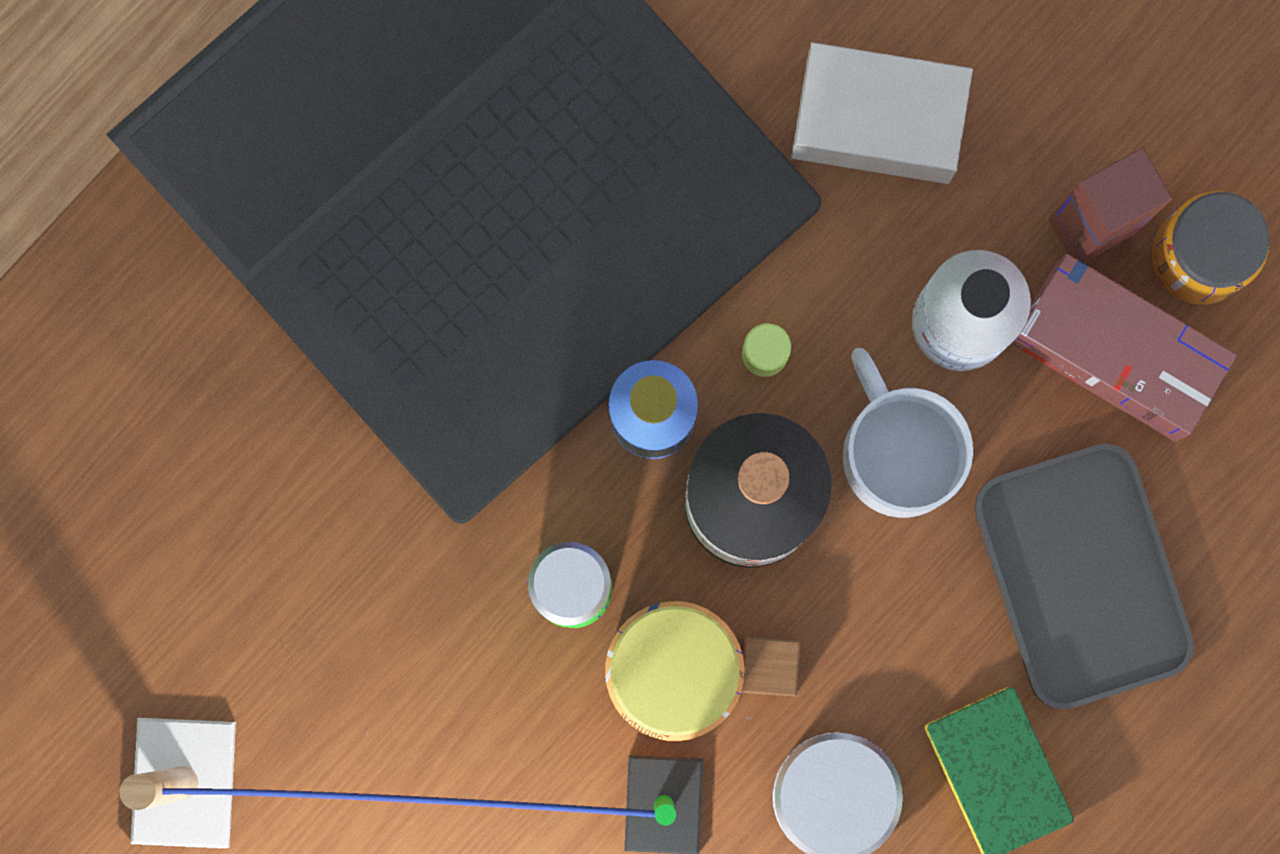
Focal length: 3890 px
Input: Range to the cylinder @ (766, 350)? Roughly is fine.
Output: I'd say 8 feet.
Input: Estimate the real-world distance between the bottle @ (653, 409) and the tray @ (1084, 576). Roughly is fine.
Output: The distance is about 1 foot.
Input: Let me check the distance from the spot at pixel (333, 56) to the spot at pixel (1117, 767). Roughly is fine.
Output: Somewhere around 2 feet.
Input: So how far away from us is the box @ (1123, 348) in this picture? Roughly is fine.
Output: Somewhere near 8 feet.
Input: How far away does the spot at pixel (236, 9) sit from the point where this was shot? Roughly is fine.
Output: Approximately 11 feet.
